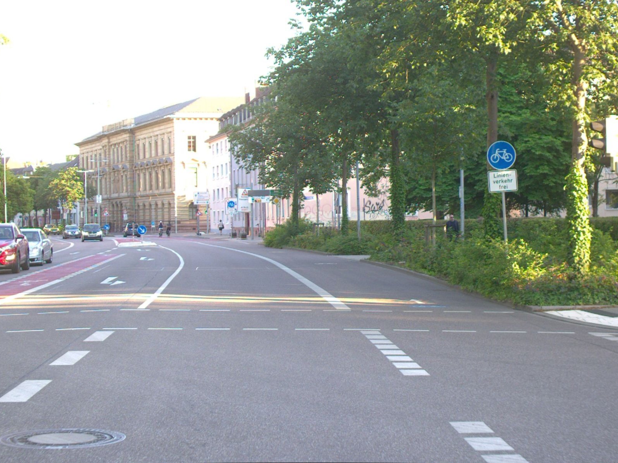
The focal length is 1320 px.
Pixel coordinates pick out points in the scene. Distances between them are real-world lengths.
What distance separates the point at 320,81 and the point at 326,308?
23.9 meters

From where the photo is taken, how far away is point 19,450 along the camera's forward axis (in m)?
8.60

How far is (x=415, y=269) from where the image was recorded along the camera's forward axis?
3836 centimetres

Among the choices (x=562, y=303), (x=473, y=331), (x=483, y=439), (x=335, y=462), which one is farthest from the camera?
(x=562, y=303)

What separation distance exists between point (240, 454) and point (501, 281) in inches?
705

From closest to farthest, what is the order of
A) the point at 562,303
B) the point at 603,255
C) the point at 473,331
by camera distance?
the point at 473,331, the point at 562,303, the point at 603,255

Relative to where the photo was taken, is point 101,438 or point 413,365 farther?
point 413,365

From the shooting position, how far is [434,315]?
21562 mm

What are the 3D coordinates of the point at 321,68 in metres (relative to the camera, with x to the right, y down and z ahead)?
(0.42, -5.57, 45.44)

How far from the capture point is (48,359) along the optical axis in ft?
47.7

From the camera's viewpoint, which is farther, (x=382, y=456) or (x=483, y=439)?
(x=483, y=439)

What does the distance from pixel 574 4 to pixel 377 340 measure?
27.9ft

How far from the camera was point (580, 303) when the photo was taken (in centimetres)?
2239

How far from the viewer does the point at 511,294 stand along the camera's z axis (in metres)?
25.1

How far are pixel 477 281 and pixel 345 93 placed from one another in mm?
18848

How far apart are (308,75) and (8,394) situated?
33.2 meters

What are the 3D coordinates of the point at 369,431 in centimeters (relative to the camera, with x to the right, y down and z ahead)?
(43, 141, 939)

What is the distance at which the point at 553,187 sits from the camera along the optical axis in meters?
69.6

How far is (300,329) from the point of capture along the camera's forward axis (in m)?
18.5

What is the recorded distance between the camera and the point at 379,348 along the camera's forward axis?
51.4ft

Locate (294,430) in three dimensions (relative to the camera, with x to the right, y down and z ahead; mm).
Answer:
(-106, 1415, 9489)

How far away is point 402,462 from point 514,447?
0.88 meters

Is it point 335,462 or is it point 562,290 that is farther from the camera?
point 562,290
